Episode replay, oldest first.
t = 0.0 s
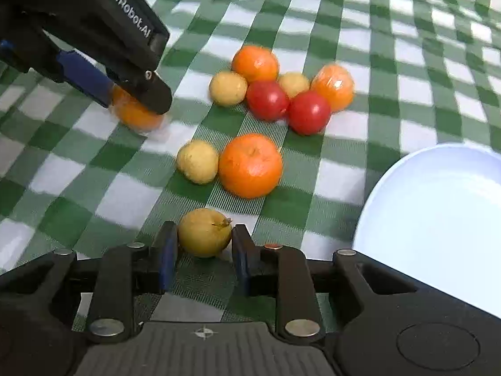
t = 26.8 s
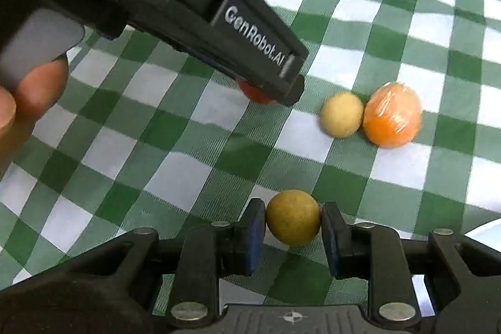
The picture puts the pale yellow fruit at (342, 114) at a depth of 214 mm.
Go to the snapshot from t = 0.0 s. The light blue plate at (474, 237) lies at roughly 159 mm from the camera.
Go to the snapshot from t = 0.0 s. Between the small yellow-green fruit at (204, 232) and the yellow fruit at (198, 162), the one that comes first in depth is the small yellow-green fruit.
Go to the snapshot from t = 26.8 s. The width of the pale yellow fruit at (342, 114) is 28 mm.
